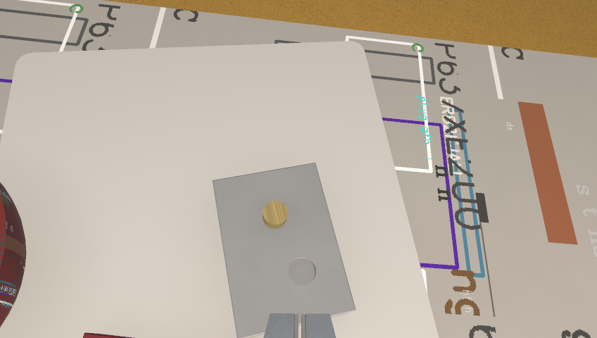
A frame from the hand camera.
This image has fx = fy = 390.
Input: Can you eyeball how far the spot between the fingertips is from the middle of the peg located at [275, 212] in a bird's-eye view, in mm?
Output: Approx. 57 mm.
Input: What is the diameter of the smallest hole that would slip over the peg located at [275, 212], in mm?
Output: Approx. 13 mm.
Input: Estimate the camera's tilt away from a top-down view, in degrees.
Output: Approx. 25°.
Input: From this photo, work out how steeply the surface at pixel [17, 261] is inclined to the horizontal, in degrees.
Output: Approx. 78°.
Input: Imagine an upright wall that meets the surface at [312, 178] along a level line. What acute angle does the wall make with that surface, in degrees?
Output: Approx. 90°.
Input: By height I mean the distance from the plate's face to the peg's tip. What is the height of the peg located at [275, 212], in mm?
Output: Approx. 7 mm.
